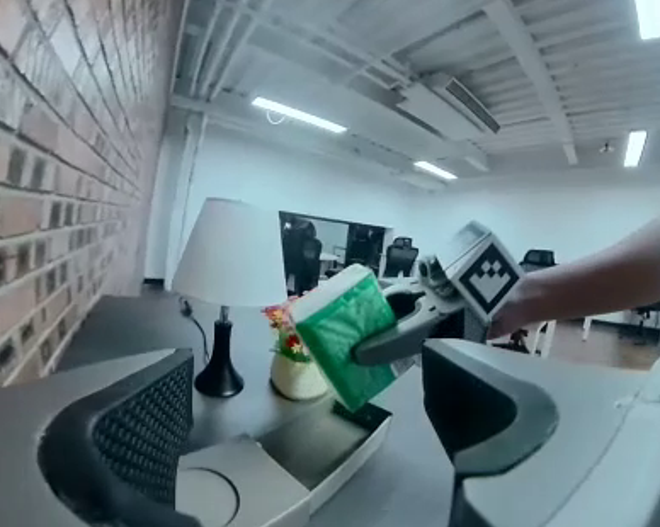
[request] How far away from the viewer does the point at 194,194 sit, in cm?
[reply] 318.4
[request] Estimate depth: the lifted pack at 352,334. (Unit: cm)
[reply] 25.7
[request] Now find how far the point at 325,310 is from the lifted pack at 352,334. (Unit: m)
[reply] 0.040
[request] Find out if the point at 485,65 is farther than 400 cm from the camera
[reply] No.
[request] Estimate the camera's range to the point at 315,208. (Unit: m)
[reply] 4.245
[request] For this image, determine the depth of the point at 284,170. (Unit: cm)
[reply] 384.5
